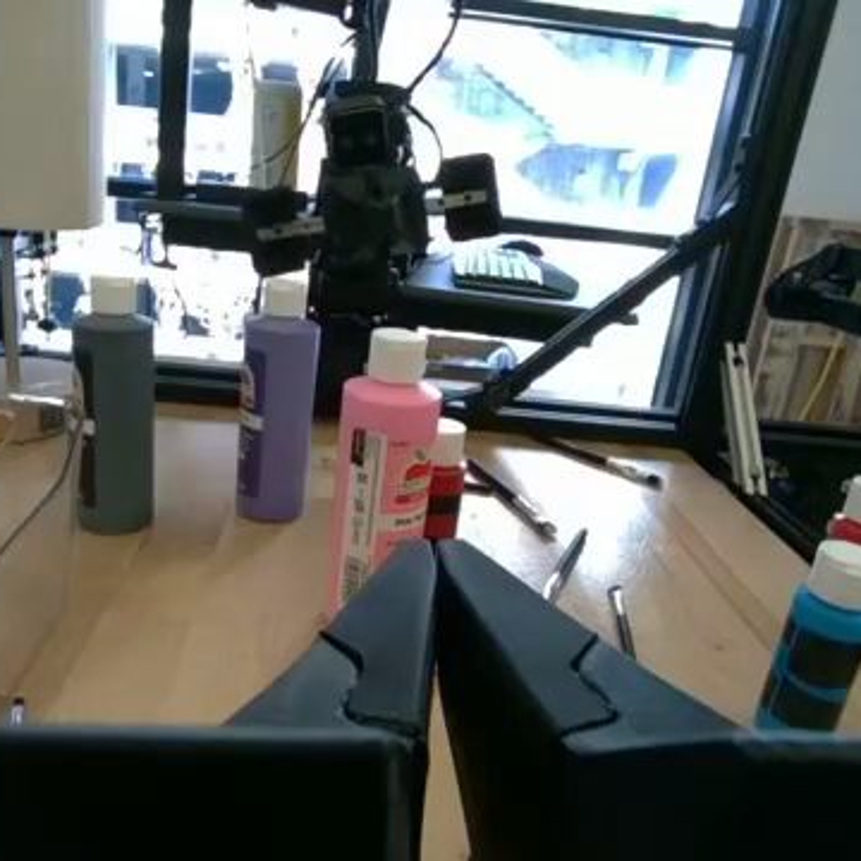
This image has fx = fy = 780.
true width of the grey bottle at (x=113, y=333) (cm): 4.1
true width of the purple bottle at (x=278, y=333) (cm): 4.6
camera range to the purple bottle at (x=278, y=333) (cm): 48.8
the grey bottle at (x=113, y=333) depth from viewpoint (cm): 45.6
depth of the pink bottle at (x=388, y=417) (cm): 37.3
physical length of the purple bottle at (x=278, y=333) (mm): 164
